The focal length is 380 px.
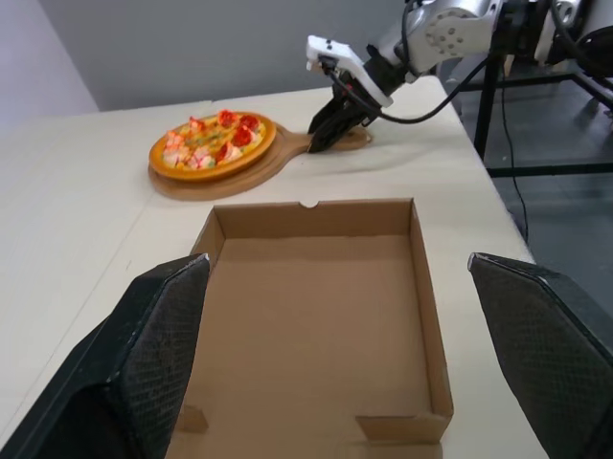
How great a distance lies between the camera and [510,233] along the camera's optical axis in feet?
1.145

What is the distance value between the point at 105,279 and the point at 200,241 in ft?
0.415

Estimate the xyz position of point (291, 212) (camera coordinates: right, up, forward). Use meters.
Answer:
(-0.016, 0.017, 0.354)

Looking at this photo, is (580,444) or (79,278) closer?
(580,444)

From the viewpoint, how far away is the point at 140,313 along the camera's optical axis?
0.213 feet

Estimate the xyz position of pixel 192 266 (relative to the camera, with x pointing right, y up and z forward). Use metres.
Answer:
(-0.026, -0.008, 0.085)

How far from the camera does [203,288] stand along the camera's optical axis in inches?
3.64

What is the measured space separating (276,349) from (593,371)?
24.9 cm

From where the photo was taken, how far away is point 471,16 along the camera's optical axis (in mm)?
344

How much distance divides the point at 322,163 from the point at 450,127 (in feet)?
0.592

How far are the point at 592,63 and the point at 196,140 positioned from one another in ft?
1.446

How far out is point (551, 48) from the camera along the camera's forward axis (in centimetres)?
32.7

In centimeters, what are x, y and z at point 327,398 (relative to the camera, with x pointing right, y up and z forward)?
(1.3, -11.5, 25.8)

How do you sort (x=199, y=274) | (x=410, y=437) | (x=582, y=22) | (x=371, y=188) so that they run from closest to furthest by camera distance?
(x=199, y=274) < (x=410, y=437) < (x=582, y=22) < (x=371, y=188)

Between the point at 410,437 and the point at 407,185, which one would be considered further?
the point at 407,185

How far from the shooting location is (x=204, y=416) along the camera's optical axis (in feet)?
0.821

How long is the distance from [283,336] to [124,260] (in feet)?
0.695

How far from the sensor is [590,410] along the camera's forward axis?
0.196ft

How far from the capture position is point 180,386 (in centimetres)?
7.7

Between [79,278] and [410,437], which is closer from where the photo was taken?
[410,437]

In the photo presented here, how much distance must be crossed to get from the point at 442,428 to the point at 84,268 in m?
0.374

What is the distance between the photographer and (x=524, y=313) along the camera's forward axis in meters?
0.076

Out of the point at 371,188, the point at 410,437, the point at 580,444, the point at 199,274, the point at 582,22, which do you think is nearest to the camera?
the point at 580,444
